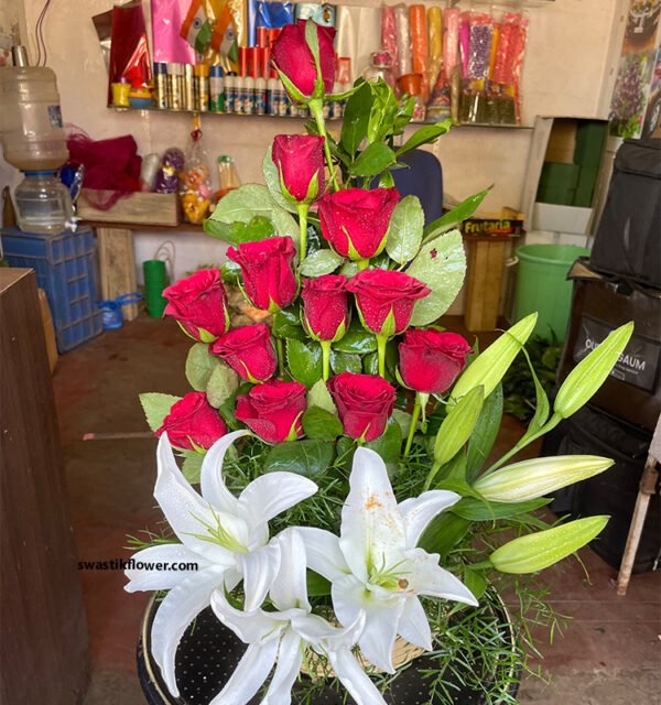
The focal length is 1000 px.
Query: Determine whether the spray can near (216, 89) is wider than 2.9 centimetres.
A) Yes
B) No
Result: A
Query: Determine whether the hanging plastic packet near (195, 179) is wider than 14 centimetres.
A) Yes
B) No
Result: B
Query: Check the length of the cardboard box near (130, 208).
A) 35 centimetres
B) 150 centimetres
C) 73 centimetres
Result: A
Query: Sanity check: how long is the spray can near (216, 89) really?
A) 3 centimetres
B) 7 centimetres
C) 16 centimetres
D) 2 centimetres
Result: C
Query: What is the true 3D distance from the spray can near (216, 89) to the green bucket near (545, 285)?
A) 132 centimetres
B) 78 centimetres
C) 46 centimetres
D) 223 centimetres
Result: A
